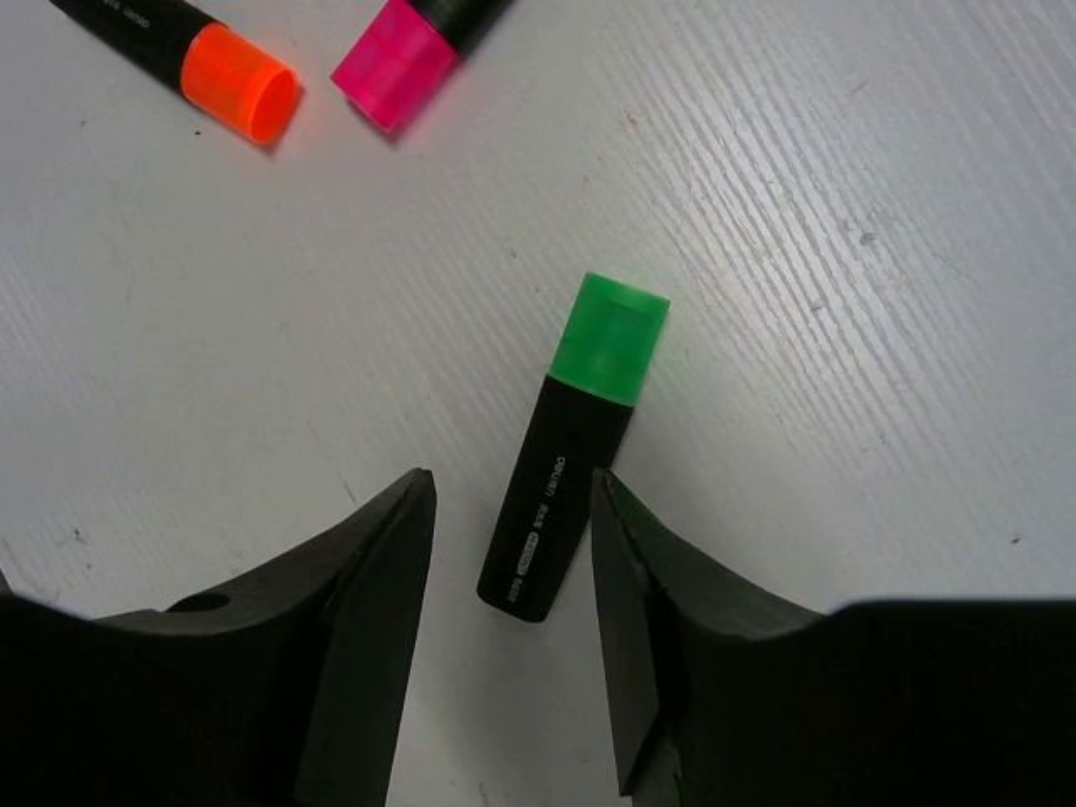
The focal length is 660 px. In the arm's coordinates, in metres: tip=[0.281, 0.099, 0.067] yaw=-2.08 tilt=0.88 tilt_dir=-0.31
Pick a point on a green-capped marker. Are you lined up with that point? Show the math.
Green-capped marker: pixel (564, 488)
Spot straight below the gripper: (551, 465)
Error right in the picture ≈ 0.004 m
Error up in the picture ≈ -0.007 m
Picture right, in the arm's axes = (cos(yaw), sin(yaw)) = (cos(-2.08), sin(-2.08)) = (-0.487, -0.873)
Picture up, in the arm's axes = (-sin(yaw), cos(yaw)) = (0.873, -0.487)
Move = error right · picture right + error up · picture up = 0.004 · (-0.487, -0.873) + (-0.007) · (0.873, -0.487) = (-0.008, 0.000) m
Goal = tip + move = (0.281, 0.099) + (-0.008, 0.000) = (0.273, 0.099) m
Length of the move = √((-0.008)² + 0.000²) = 0.008 m
Lined up (within 0.02 m)? 0.008 < 0.02, so yes
